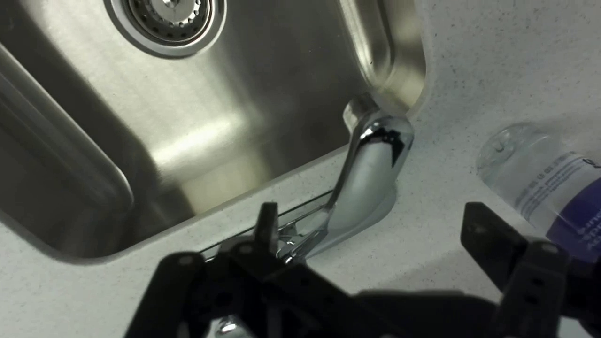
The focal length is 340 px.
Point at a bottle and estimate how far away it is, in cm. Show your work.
Location: (541, 176)
Edge pixels: (527, 221), (576, 152)
Apparent span = √((576 - 527)² + (221 - 152)²) = 85 px
Physical span ≈ 7.4 cm
Distance = focal length · physical span / apparent span = 340 · 7.4 / 85 = 29.6 cm
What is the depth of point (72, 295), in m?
0.35
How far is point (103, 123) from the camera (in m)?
0.41
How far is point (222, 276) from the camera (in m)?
0.11
